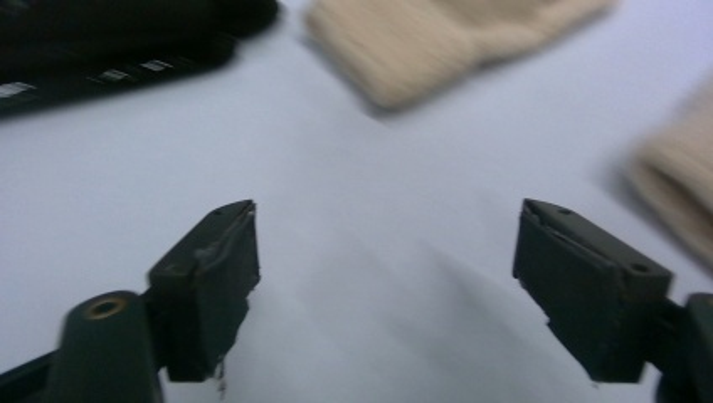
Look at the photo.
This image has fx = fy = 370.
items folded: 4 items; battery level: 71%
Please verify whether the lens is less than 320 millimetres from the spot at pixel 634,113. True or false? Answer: true
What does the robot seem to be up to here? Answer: Possibly handling or sorting cloth items
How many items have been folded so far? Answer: 4 items
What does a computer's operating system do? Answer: It manages the computer's hardware and lets other programs run on it.
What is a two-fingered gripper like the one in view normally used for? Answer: Grasping and holding objects
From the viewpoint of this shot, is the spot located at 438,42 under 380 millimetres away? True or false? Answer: true
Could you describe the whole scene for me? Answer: Two dark gripper fingers reach in from the lower left and lower right, open above a pale, smooth surface. Beige, fabric-like items lie near the top and at the right edge, and a black object with small white marks sits at the upper left. The background is rather blurry.
